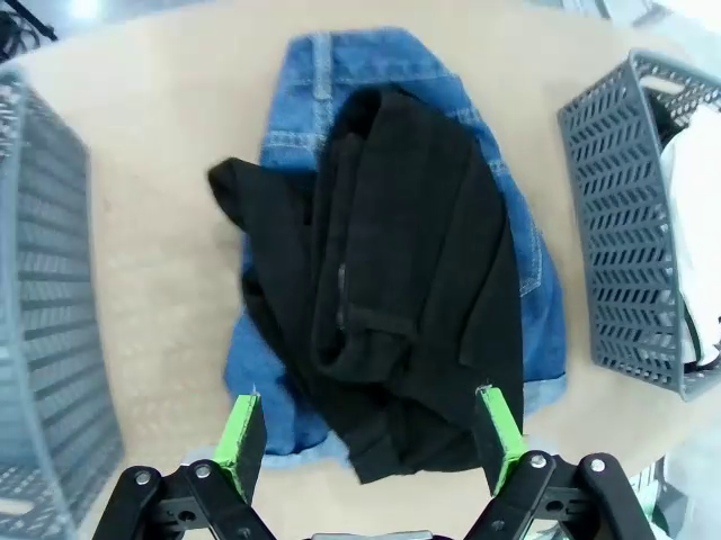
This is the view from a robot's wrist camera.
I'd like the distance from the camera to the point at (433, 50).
13.6 inches.
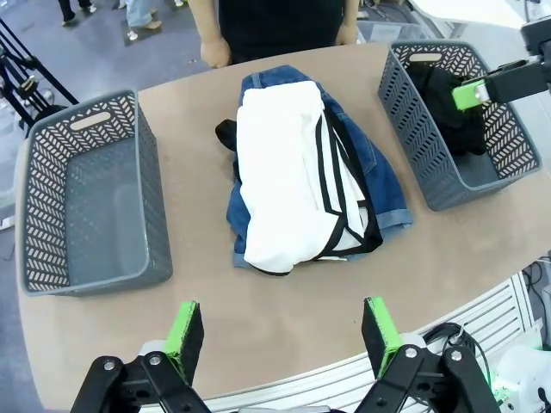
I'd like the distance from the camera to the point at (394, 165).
21.0 inches.
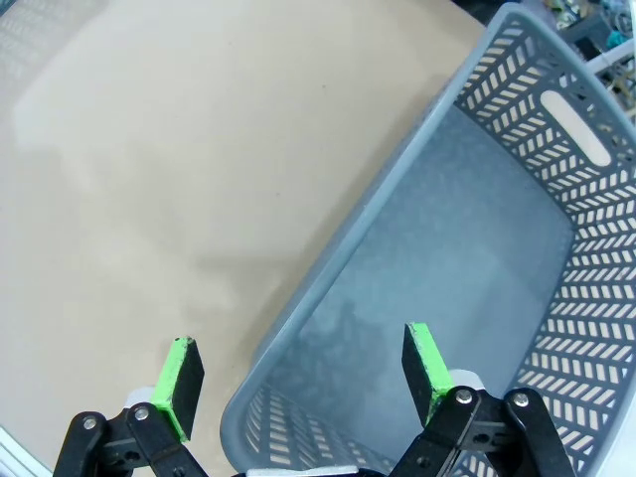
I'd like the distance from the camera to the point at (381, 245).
10.3 inches.
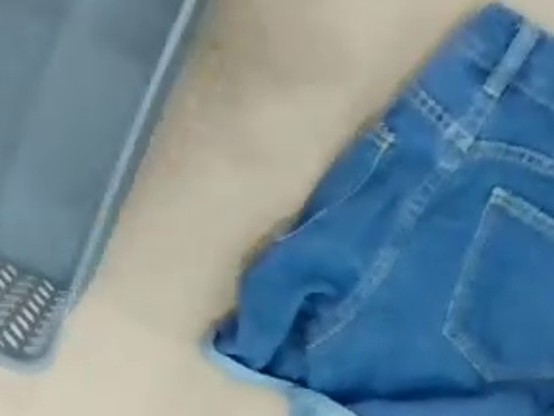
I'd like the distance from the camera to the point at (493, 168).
18.5 inches.
